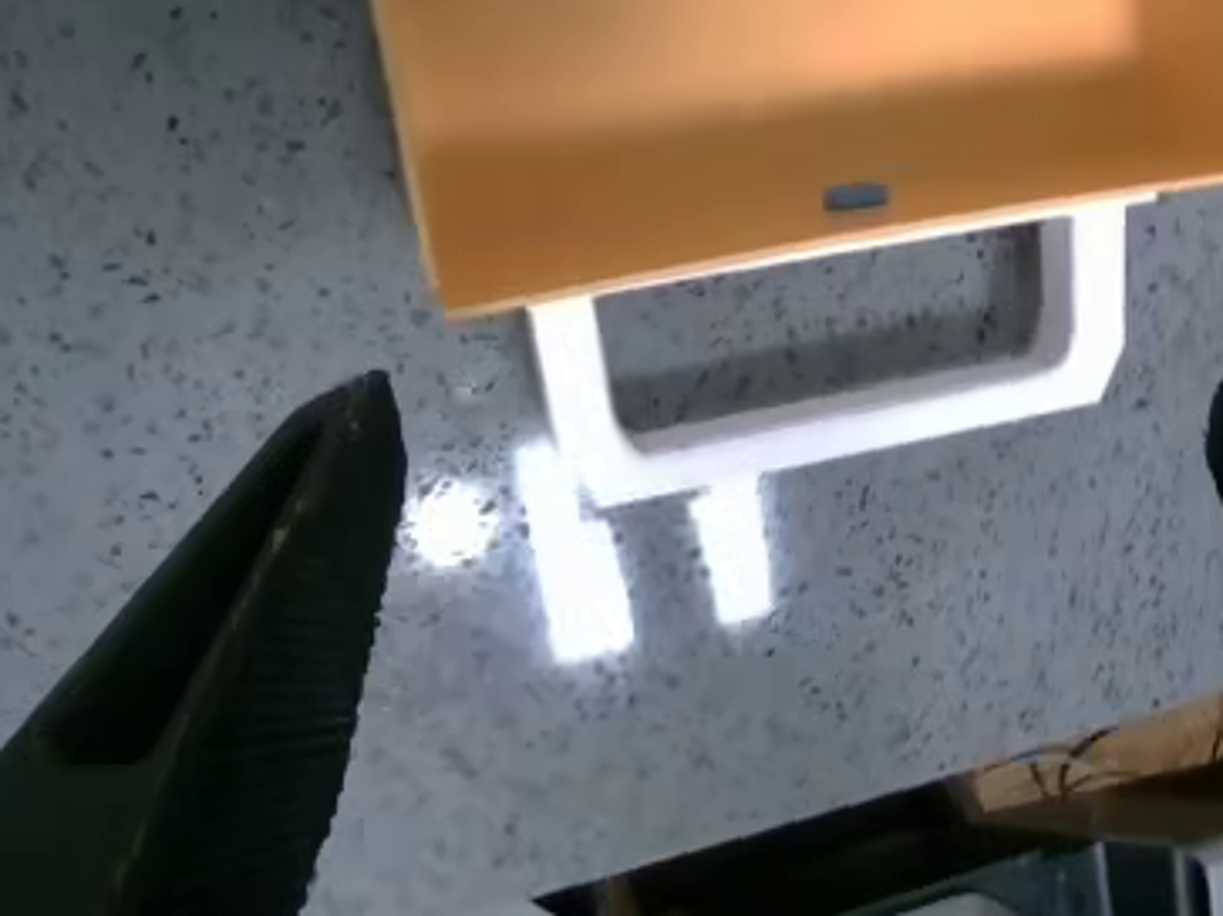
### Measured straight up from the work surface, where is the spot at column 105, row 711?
approx. 196mm

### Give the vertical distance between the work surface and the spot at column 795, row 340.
approx. 0mm

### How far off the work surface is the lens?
approx. 273mm

